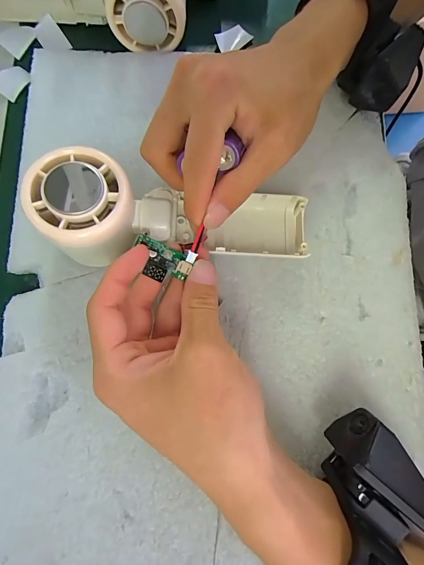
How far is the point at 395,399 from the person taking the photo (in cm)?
19.9

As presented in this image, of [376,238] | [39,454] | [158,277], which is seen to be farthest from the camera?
[376,238]

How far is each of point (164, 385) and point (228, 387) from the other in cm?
2.9

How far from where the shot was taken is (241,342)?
203mm

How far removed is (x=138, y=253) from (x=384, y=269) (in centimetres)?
16.6

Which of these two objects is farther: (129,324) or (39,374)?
(39,374)

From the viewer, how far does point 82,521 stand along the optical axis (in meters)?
0.180

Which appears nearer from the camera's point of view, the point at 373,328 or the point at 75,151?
the point at 75,151

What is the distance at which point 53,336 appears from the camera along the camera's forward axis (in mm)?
198

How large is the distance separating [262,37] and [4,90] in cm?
21.3

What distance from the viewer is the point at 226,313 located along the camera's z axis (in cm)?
20.8

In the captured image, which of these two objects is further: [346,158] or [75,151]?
[346,158]

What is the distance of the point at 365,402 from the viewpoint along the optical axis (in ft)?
0.642

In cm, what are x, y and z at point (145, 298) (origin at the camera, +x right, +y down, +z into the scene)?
(-3.8, 0.9, 17.3)

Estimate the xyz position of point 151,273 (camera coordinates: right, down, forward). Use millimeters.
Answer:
(-33, -5, 163)

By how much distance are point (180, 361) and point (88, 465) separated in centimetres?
11.0

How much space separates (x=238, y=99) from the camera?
14.7cm

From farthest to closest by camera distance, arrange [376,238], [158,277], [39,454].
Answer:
[376,238] > [39,454] > [158,277]

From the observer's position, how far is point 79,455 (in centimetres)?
18.7

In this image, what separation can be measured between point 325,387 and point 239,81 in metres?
0.183

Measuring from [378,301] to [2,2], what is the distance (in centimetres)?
36.6

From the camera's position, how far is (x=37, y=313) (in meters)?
0.199

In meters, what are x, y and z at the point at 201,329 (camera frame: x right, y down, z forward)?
(-0.005, 0.023, 0.144)
